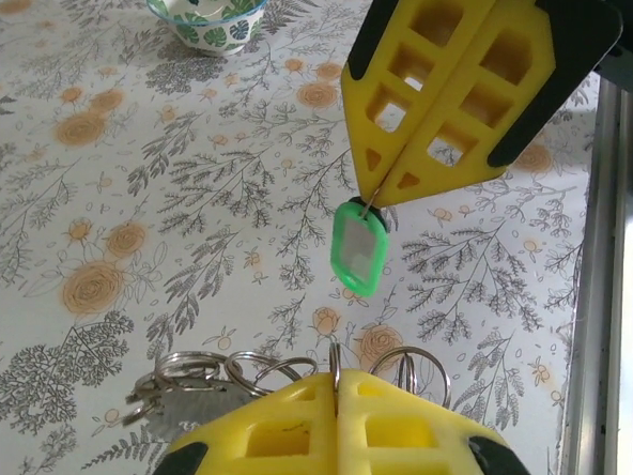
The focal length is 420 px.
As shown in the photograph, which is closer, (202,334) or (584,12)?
(584,12)

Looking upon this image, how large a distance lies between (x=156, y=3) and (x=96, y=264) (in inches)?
10.92

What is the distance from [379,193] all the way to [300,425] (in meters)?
0.069

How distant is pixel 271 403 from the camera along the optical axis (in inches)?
3.00

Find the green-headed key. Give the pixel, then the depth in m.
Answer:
(360, 250), 0.141 m

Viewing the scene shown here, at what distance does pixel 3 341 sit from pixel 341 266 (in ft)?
0.794

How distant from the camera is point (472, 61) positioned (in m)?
0.096

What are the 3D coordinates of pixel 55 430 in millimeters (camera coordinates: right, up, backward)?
(-147, -109, -237)

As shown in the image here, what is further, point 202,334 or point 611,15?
point 202,334

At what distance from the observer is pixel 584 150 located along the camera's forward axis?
35.8cm

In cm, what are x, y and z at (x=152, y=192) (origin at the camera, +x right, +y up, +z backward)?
(-13.1, 3.6, -33.7)

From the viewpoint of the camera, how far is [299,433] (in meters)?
0.072

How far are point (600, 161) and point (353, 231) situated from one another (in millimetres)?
324

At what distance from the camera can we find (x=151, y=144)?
0.369 m

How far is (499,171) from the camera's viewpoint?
103 mm

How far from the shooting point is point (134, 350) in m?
0.263

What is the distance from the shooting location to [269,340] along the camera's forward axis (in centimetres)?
26.4

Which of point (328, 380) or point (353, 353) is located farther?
point (353, 353)
